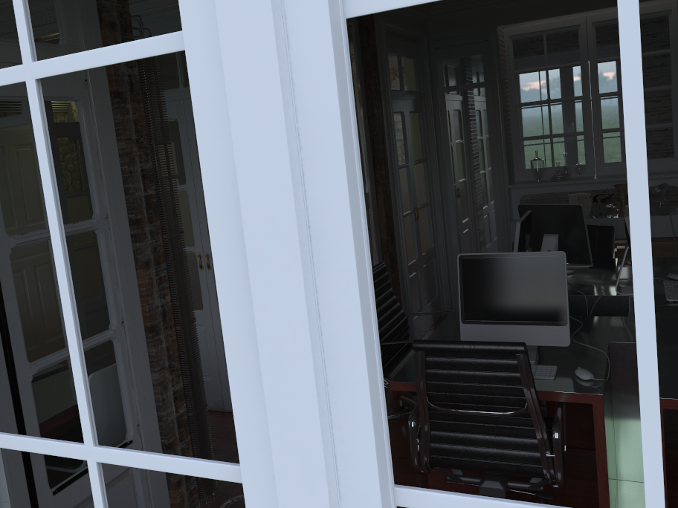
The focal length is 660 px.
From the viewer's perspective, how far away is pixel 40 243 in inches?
88.6

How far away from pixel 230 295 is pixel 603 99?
19.6 feet

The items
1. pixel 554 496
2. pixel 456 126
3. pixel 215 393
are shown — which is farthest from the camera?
pixel 456 126

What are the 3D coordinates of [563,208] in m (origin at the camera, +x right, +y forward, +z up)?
(1.49, 4.39, 0.30)

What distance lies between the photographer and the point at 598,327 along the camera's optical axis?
11.0ft

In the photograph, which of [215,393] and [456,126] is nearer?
[215,393]

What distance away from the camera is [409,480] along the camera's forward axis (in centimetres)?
353

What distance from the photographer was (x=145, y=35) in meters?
4.30

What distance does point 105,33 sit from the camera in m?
2.50

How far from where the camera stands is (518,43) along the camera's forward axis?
243 inches

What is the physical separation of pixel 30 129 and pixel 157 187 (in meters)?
0.62

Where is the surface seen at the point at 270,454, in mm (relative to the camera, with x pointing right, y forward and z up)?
(-83, 803, -240)

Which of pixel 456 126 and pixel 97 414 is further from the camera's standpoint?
pixel 456 126

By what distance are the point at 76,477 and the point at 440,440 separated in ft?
4.55

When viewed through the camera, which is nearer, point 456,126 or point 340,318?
point 340,318

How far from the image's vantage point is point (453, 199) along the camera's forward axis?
6.37 m

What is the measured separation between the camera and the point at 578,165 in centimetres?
608

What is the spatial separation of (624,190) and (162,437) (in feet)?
15.2

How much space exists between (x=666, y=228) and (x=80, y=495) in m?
5.10

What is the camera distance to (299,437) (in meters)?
0.76

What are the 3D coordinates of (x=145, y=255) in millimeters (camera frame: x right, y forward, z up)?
(-791, 2677, -4)

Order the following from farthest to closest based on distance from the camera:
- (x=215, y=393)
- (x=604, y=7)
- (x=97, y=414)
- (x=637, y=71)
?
(x=604, y=7)
(x=215, y=393)
(x=97, y=414)
(x=637, y=71)

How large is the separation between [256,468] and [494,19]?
580cm
